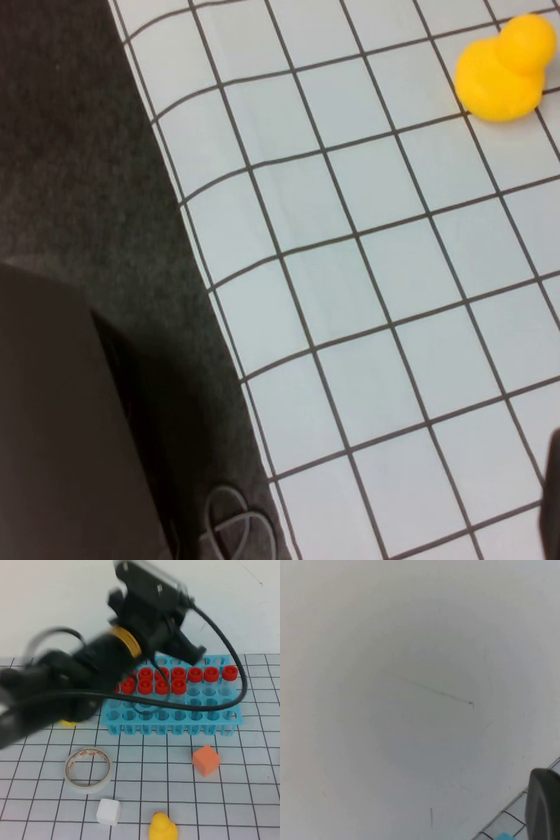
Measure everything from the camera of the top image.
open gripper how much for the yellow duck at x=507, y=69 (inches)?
1.8 inches.
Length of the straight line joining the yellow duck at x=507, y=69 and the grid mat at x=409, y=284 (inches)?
4.8 inches.
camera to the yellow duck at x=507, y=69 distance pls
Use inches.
14.8 inches.
